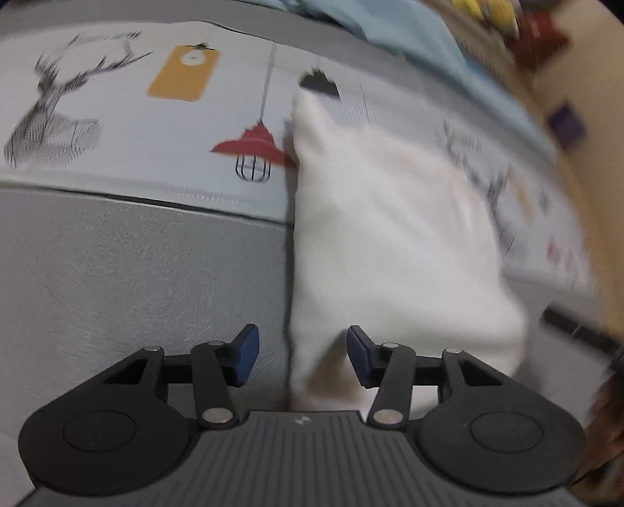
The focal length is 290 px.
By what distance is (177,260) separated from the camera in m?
0.19

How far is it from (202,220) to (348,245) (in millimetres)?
112

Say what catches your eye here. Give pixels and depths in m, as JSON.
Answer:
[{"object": "small white garment", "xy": [390, 242], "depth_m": 0.169}, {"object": "printed cloth", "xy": [156, 117], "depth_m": 0.223}]

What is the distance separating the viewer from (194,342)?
175 millimetres

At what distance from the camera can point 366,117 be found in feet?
1.09

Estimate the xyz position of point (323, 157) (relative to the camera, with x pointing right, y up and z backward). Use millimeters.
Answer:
(12, 69, -185)

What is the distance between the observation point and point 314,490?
39mm

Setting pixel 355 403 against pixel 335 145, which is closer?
pixel 355 403

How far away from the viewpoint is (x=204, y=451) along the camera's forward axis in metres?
0.05

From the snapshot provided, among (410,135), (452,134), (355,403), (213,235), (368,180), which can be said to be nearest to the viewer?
(355,403)

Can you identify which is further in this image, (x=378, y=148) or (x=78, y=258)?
(x=378, y=148)

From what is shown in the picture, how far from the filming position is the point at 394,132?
346 millimetres

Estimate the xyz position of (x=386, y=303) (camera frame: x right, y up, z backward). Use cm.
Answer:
(4.6, -2.4, -16.0)

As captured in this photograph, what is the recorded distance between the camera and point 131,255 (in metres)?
0.18

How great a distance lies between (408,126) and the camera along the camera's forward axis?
366 millimetres

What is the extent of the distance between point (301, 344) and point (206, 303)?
0.239ft

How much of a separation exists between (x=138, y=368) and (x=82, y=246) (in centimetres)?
14.3

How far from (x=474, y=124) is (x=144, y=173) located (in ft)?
1.97
